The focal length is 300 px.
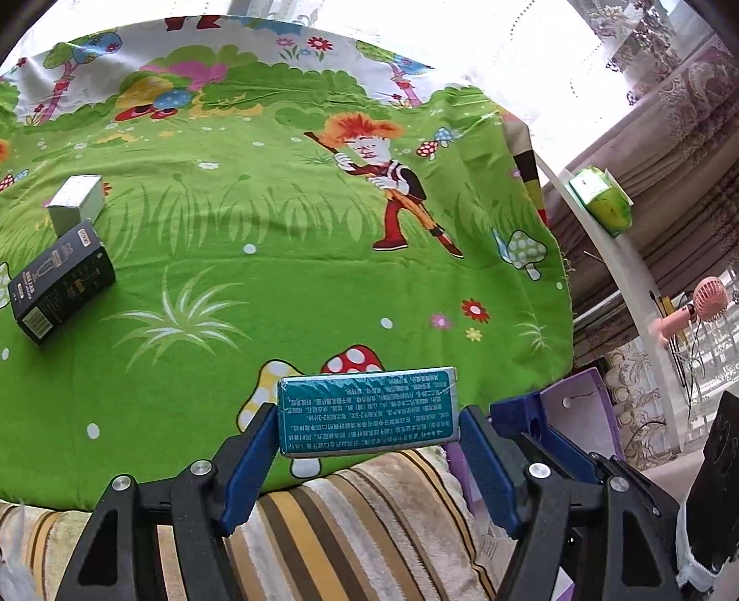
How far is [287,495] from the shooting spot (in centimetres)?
13.6

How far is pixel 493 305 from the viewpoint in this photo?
12.20 inches

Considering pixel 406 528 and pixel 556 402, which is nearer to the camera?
pixel 406 528

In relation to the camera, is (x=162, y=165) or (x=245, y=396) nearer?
(x=245, y=396)

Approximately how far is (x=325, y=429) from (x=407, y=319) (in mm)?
161

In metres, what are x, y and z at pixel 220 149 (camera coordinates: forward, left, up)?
(0.279, 0.165, 0.172)

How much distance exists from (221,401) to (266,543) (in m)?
0.091

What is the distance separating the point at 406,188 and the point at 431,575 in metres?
0.384

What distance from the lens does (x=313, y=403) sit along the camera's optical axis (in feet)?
0.338

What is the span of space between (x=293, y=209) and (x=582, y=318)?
2.677 ft

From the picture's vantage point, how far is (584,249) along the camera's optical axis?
944mm

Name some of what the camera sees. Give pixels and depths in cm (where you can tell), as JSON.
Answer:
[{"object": "small pink fan", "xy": [712, 297]}, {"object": "striped plush blanket", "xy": [365, 528], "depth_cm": 11.3}]

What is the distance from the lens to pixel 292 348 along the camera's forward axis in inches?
7.80

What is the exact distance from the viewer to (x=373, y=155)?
375 millimetres

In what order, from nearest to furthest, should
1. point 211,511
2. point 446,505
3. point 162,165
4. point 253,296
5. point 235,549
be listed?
point 211,511, point 235,549, point 446,505, point 253,296, point 162,165

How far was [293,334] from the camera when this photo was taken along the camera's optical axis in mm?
204

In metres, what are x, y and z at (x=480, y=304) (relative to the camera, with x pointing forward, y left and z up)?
(0.300, -0.115, -0.003)

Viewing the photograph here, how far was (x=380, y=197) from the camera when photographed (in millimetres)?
332
